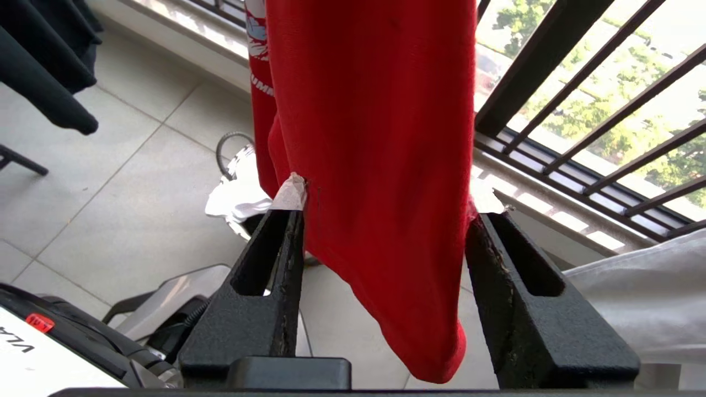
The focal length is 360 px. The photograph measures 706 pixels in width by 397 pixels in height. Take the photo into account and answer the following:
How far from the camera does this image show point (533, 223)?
1033mm

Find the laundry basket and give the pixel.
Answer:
(234, 157)

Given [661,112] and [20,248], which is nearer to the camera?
[661,112]

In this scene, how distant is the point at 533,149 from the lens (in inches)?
38.68

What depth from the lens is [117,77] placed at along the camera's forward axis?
139.5 centimetres

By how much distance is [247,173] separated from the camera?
37.41 inches

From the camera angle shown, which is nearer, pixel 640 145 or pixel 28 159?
pixel 640 145

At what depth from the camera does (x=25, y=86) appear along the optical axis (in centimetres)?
60.0

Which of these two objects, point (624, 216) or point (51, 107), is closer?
point (51, 107)

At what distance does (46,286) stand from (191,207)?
478 millimetres

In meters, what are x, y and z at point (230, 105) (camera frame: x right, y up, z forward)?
(-0.478, 0.370, 1.375)

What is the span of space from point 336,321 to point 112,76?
1285 millimetres

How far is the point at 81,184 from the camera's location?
1226 millimetres

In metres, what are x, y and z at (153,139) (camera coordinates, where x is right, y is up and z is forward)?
(-0.740, 0.228, 1.305)

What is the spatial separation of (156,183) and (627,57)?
4.483 ft

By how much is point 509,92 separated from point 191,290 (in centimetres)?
93.5

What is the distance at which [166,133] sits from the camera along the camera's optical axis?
1.316 m

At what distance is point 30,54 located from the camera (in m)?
0.597
